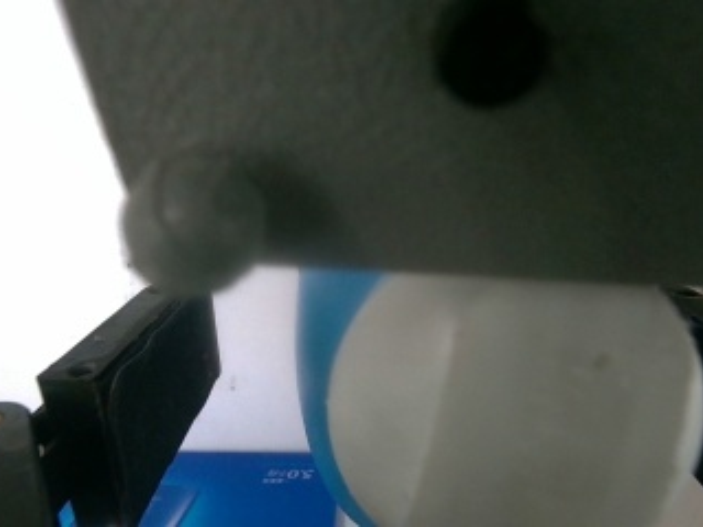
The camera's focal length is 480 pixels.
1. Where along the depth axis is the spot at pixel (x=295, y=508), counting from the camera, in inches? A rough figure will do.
Somewhere near 12 in.
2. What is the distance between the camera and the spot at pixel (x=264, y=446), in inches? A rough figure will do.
Its depth is about 14 in.
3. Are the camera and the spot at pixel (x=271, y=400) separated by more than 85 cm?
No.
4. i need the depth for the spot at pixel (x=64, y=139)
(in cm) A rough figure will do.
Around 33 cm.
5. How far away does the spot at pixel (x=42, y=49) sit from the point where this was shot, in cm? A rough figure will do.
32 cm from the camera.
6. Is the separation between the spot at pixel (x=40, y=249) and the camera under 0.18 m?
No.
